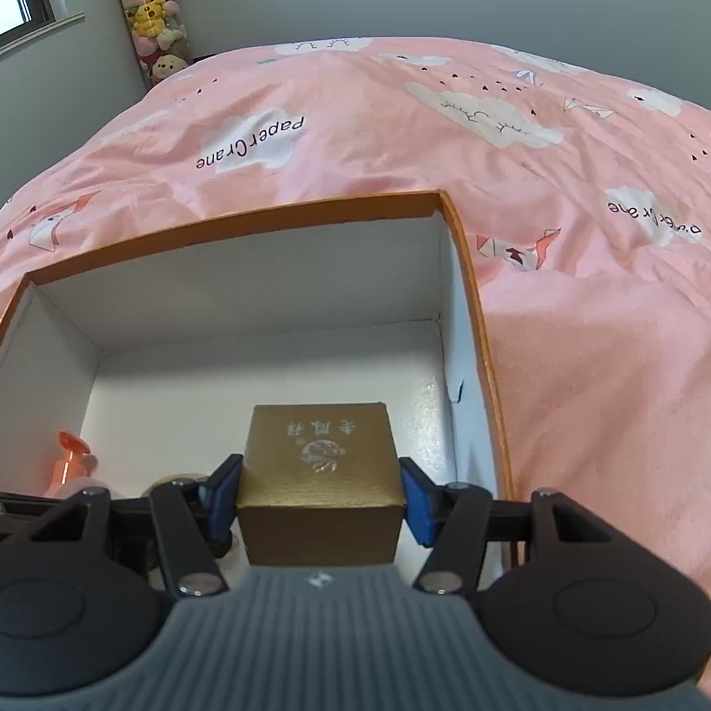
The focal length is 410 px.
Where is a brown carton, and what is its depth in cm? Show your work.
Location: (320, 497)
Edges: (240, 486), (401, 483)
Span in pixels = √((401 - 240)² + (486 - 483)²) = 161 px
Actual span ≈ 5.0 cm
Distance = focal length × actual span / span in pixels = 410 × 5.0 / 161 = 12.7 cm
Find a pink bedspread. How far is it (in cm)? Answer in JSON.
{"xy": [611, 203], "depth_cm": 36.7}
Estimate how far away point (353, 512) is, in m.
0.117
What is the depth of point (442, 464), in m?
0.238
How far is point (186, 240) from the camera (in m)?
0.219
